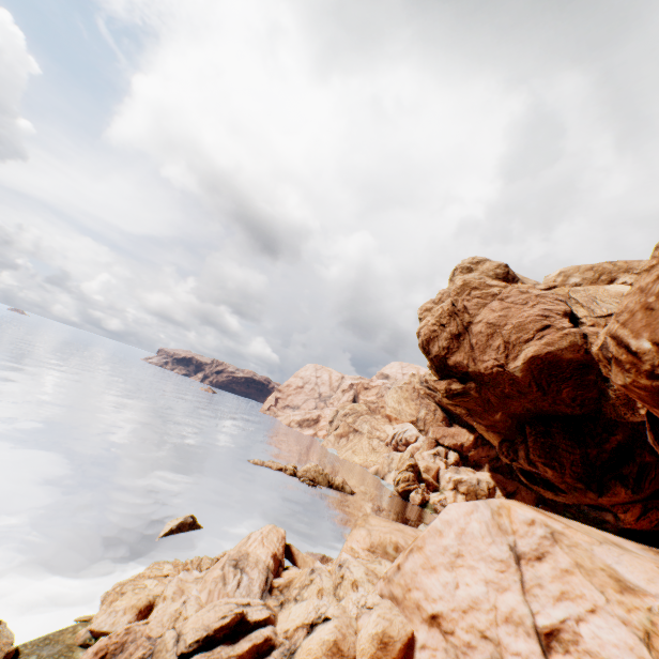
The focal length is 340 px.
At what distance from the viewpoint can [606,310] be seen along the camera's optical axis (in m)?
35.5

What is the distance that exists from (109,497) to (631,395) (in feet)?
106

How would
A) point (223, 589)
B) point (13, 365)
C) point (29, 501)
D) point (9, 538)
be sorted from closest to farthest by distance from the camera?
point (223, 589)
point (9, 538)
point (29, 501)
point (13, 365)

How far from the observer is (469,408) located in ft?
137

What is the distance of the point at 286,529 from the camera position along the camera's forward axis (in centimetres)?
3158

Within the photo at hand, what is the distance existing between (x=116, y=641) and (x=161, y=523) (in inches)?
588

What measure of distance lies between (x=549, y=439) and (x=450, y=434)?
38.5m

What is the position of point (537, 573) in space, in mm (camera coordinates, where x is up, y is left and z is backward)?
(-6733, -5726, -9306)

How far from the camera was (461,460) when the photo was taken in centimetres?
7357

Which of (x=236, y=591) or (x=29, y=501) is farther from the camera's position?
(x=29, y=501)

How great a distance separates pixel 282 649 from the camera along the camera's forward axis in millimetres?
10285

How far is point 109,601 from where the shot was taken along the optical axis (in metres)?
13.9

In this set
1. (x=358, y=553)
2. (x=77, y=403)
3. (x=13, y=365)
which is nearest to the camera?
(x=358, y=553)

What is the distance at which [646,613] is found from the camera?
778 centimetres

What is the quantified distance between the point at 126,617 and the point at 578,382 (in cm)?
3822

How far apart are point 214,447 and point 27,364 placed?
158ft

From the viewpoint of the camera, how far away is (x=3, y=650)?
1178 cm

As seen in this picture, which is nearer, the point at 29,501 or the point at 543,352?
the point at 29,501

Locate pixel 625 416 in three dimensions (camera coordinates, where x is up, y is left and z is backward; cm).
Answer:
(-801, -2703, -3111)

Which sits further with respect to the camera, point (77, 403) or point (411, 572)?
point (77, 403)

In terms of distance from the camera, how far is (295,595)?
39.6 ft

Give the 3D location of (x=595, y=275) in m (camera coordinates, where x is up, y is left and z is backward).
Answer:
(6.68, -33.29, -42.88)

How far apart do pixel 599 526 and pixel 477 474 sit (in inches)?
847
